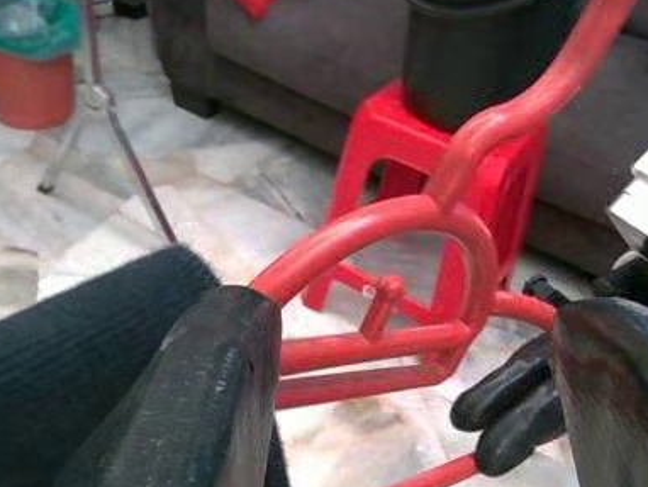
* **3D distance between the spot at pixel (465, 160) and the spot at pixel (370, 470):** 0.991 m
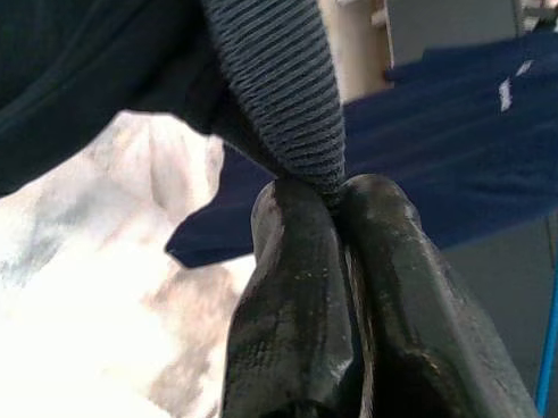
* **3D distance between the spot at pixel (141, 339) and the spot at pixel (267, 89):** 0.870 m
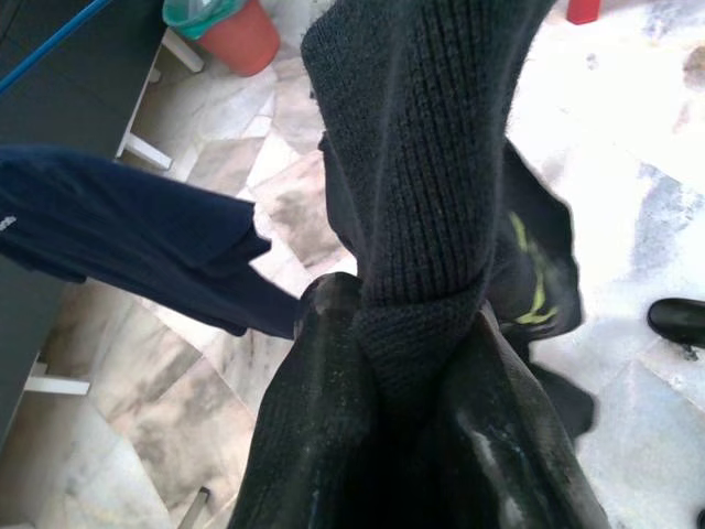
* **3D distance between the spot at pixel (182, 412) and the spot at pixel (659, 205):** 1.093 m
